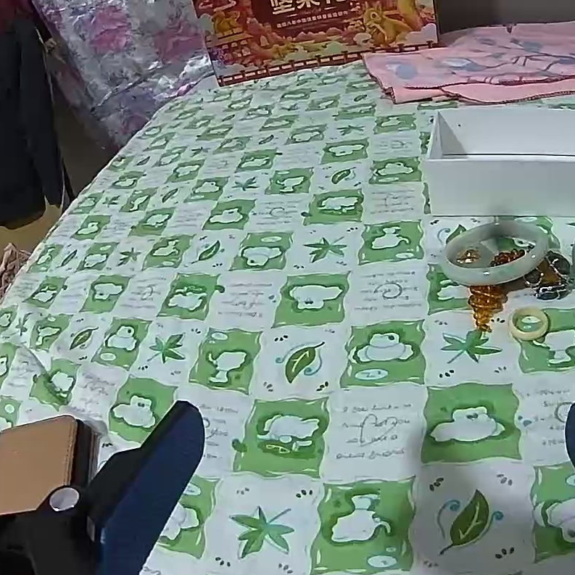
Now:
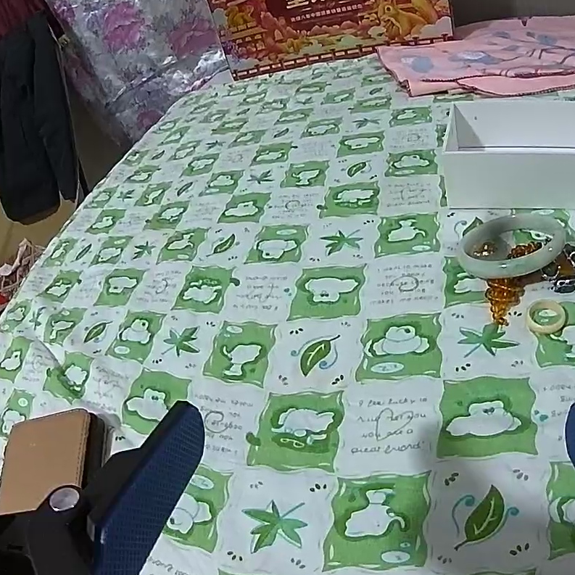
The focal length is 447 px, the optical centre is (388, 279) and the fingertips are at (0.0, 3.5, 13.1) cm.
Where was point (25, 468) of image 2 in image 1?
[13, 475]
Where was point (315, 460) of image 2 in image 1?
[300, 465]
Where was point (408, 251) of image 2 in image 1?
[392, 259]
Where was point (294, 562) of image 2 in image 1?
[281, 567]
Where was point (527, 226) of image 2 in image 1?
[510, 233]
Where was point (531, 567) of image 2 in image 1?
[517, 570]
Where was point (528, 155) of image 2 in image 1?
[512, 162]
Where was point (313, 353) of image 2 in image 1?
[298, 360]
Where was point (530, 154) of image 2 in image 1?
[514, 162]
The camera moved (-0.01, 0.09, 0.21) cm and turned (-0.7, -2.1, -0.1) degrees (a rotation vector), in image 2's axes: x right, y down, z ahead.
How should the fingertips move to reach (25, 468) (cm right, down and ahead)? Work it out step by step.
In image 1: (13, 475)
Lens distortion: too large to triangulate
Estimated depth ≈ 18.2 cm
Right of the camera ≈ -21.6 cm
Down from the camera ≈ 11.3 cm
From the fingertips = (right, down, depth) − fingertips = (-21.6, 11.3, 18.2) − (0.0, 3.5, 13.1) = (-21.6, 7.8, 5.1) cm
Between the fingers? no
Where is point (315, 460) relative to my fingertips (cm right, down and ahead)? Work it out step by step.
In image 1: (300, 465)
Lens distortion: too large to triangulate
Estimated depth ≈ 19.5 cm
Right of the camera ≈ -3.4 cm
Down from the camera ≈ 8.5 cm
From the fingertips = (right, down, depth) − fingertips = (-3.4, 8.5, 19.5) − (0.0, 3.5, 13.1) = (-3.4, 5.0, 6.4) cm
Between the fingers? no
